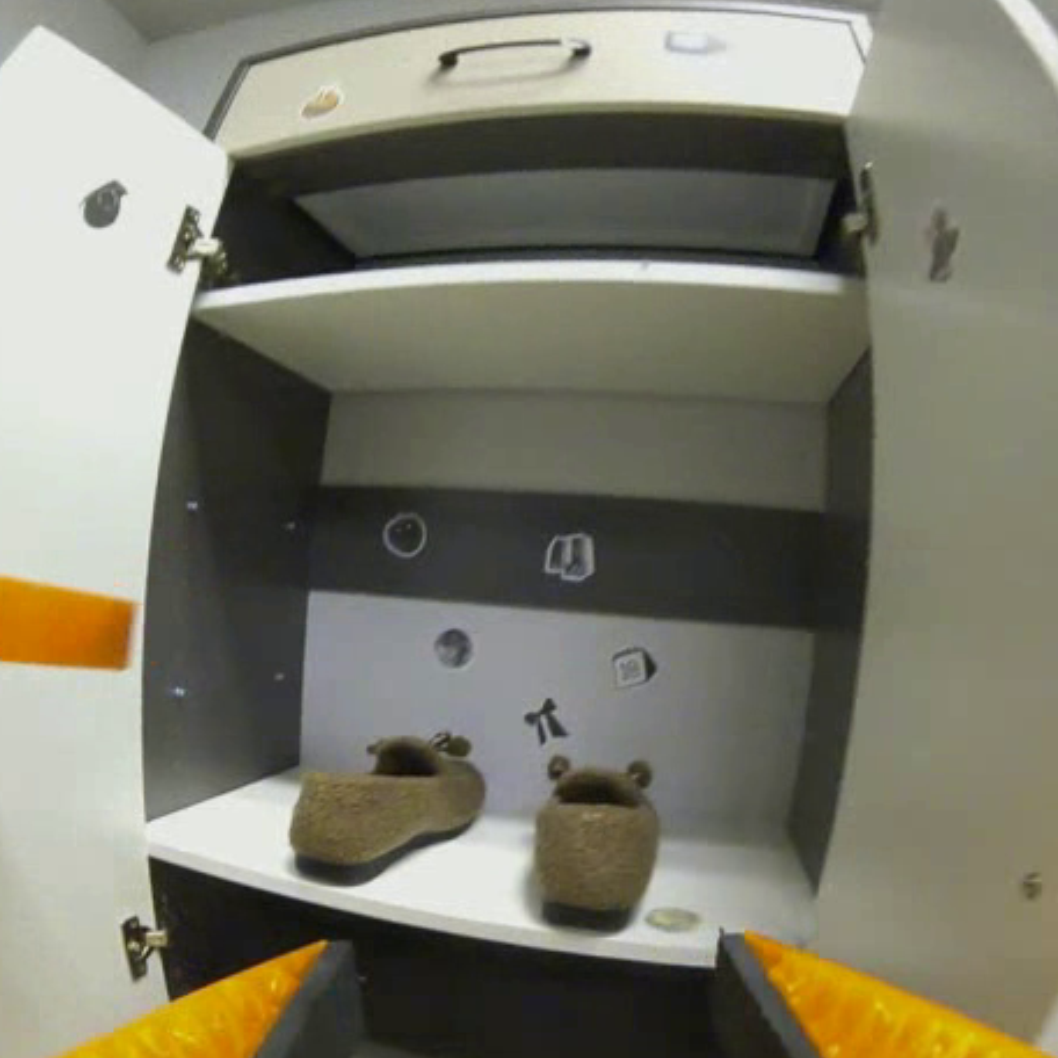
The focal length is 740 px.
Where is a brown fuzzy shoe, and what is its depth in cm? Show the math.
Location: (599, 817)
Endpoints: (537, 836), (657, 836)
Apparent size = 657 − 537 = 120 px
True size ≈ 7.1 cm
Depth = focal length × true size / apparent size = 740 × 7.1 / 120 = 43.8 cm
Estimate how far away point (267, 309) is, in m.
0.492
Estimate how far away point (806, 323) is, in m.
0.457
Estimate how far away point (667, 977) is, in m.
0.656
